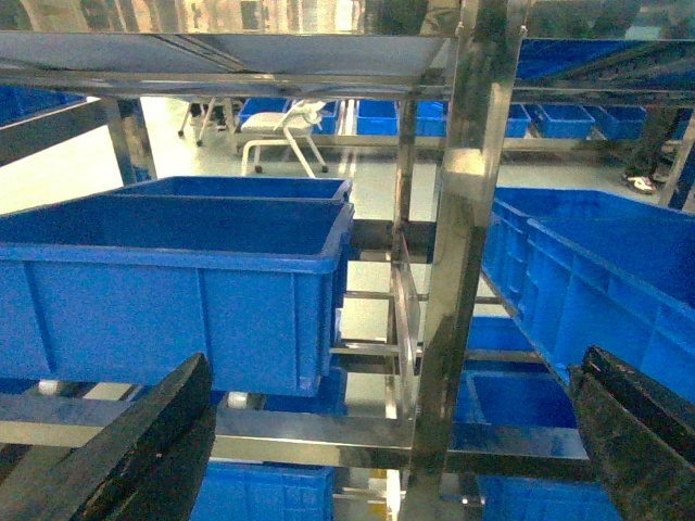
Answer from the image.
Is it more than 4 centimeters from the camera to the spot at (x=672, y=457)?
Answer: yes
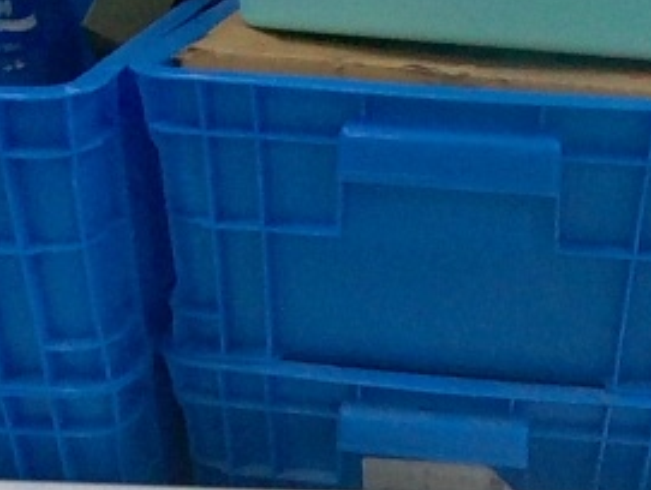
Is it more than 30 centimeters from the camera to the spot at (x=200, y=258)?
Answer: yes
